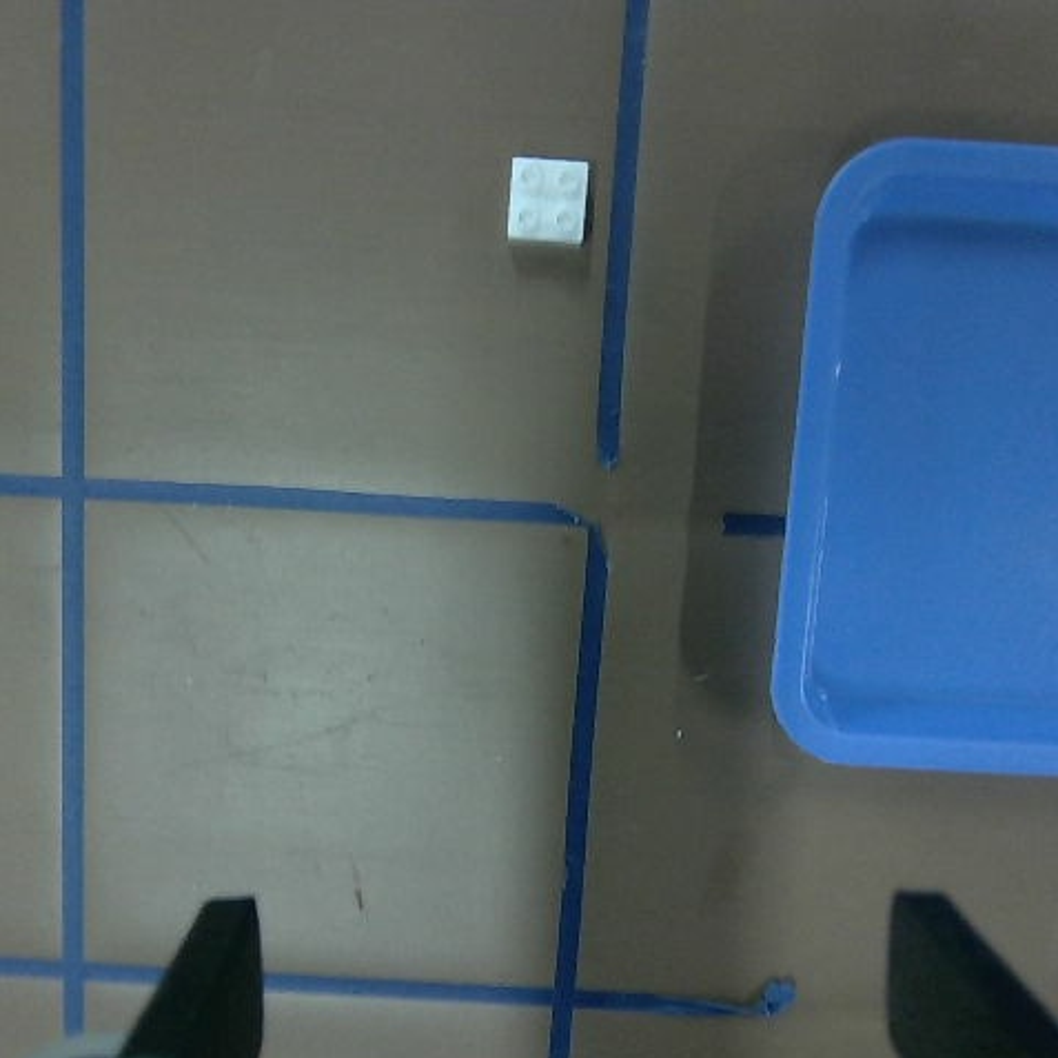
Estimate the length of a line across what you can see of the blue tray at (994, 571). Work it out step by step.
Physical span ≈ 26.2 cm
Opposite edges: (986, 771), (1016, 146)
Apparent span = √((1016 − 986)² + (771 − 146)²) = 626 px
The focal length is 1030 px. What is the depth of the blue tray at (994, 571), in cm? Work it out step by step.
Depth = focal length × physical span ÷ apparent span = 1030 × 26.2 ÷ 626 = 43.1 cm
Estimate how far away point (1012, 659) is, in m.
0.475
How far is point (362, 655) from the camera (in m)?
0.478
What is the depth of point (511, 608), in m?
0.474
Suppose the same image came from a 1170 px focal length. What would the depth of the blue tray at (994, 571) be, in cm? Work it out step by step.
Depth = focal length × physical span ÷ apparent span = 1170 × 26.2 ÷ 626 = 49.0 cm
